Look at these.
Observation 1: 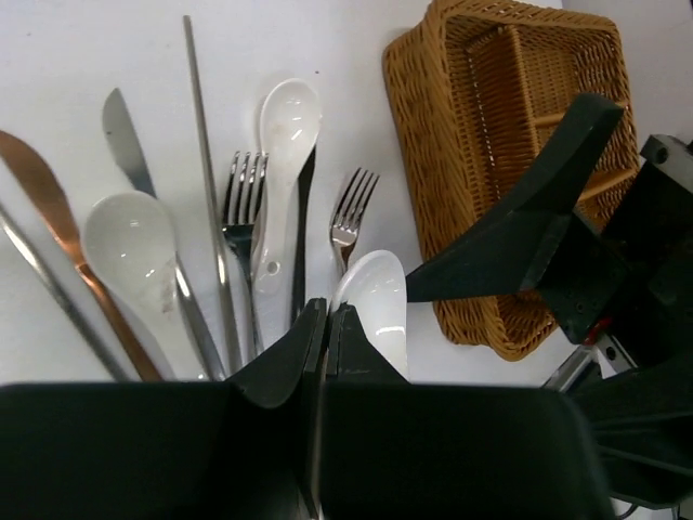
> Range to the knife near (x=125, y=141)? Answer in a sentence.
In camera coordinates, the knife near (x=125, y=141) has a depth of 223 mm.
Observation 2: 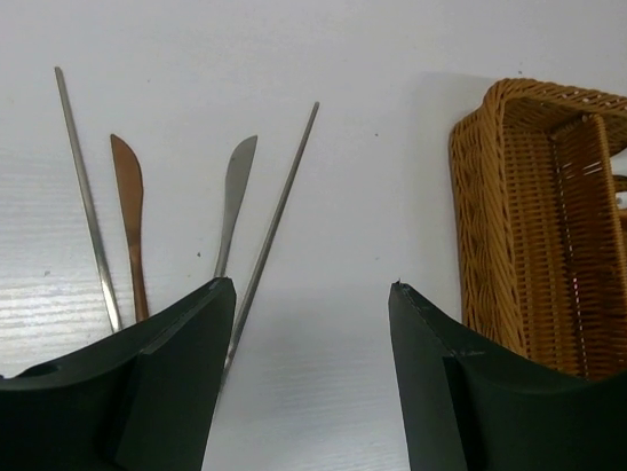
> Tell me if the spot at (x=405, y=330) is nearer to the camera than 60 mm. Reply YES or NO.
NO
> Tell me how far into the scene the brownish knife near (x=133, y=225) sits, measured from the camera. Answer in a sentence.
The range from the camera to the brownish knife near (x=133, y=225) is 278 mm.
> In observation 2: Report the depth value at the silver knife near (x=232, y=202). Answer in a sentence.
The camera is separated from the silver knife near (x=232, y=202) by 304 mm.
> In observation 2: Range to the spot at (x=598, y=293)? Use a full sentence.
The distance from the camera to the spot at (x=598, y=293) comes out to 365 mm.
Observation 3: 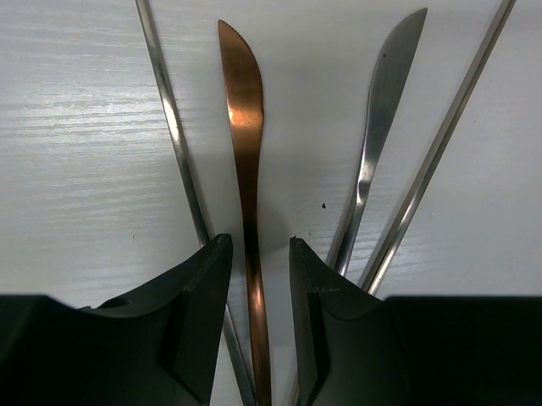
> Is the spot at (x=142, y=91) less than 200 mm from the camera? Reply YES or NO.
YES
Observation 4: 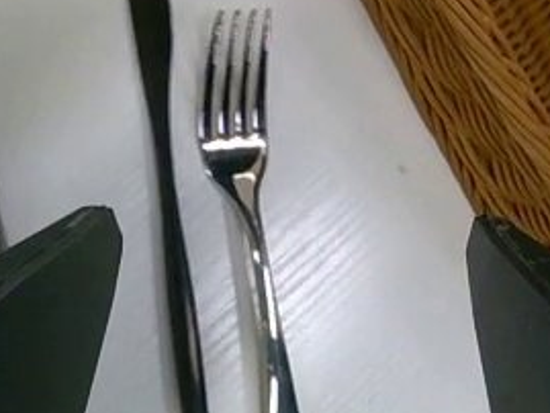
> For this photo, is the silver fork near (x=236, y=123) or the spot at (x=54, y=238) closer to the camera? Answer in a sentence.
Out of the silver fork near (x=236, y=123) and the spot at (x=54, y=238), closest to the camera is the spot at (x=54, y=238).
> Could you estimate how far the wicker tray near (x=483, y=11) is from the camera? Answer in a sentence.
Measured from the camera, the wicker tray near (x=483, y=11) is 264 mm away.
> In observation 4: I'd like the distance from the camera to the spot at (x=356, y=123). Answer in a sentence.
In camera coordinates, the spot at (x=356, y=123) has a depth of 309 mm.
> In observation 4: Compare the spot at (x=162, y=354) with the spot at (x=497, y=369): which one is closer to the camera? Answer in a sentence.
Between the spot at (x=497, y=369) and the spot at (x=162, y=354), the nearer to the camera turns out to be the spot at (x=497, y=369).
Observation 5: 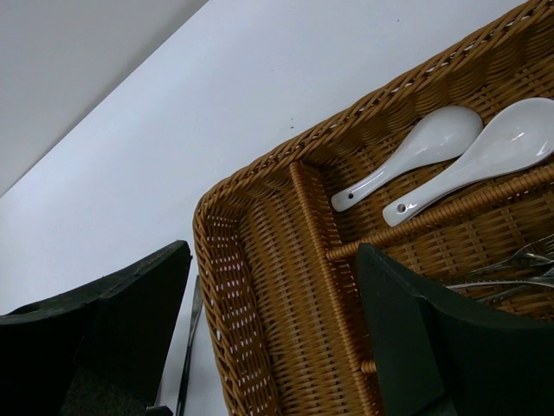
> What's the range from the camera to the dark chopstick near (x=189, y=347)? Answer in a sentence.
The dark chopstick near (x=189, y=347) lies at roughly 404 mm from the camera.
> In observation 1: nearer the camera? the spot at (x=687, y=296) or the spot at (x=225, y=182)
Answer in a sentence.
Between the spot at (x=687, y=296) and the spot at (x=225, y=182), the lens is nearest to the spot at (x=687, y=296).
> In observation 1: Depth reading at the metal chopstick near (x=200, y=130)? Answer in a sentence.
In camera coordinates, the metal chopstick near (x=200, y=130) has a depth of 249 mm.
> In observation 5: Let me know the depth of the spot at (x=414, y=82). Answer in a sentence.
The picture puts the spot at (x=414, y=82) at a depth of 244 mm.
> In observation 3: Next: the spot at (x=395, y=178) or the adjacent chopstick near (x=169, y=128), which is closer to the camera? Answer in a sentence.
Out of the spot at (x=395, y=178) and the adjacent chopstick near (x=169, y=128), closest to the camera is the adjacent chopstick near (x=169, y=128).
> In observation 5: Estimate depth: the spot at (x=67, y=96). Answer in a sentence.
The spot at (x=67, y=96) has a depth from the camera of 571 mm.
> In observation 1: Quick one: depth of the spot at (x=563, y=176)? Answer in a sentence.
In camera coordinates, the spot at (x=563, y=176) has a depth of 178 mm.
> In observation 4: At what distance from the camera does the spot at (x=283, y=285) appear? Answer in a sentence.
The spot at (x=283, y=285) appears at a camera distance of 292 mm.
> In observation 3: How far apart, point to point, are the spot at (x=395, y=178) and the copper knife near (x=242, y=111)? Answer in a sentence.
The copper knife near (x=242, y=111) lies at a distance from the spot at (x=395, y=178) of about 77 mm.
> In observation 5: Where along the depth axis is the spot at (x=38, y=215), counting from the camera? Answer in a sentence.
In camera coordinates, the spot at (x=38, y=215) has a depth of 663 mm.
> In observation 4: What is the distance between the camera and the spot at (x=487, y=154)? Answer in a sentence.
Seen from the camera, the spot at (x=487, y=154) lies at a depth of 314 mm.
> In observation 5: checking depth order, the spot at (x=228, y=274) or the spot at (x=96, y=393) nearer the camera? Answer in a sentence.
Of the spot at (x=228, y=274) and the spot at (x=96, y=393), the shallower in depth is the spot at (x=96, y=393).
